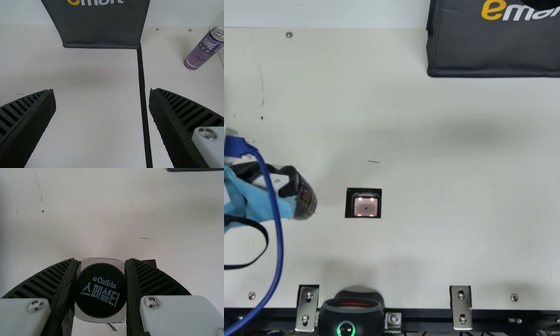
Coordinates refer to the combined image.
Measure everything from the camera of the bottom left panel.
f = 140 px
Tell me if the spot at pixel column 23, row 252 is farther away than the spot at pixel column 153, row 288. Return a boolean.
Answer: true
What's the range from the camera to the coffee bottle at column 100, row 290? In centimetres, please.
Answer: around 9.5 cm
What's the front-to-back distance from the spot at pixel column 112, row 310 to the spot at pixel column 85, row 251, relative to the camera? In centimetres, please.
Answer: around 22.8 cm
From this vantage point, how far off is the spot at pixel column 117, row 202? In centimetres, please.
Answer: around 36.2 cm
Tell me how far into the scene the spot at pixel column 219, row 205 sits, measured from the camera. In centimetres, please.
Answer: around 40.3 cm
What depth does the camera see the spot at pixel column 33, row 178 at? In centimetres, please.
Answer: around 34.5 cm
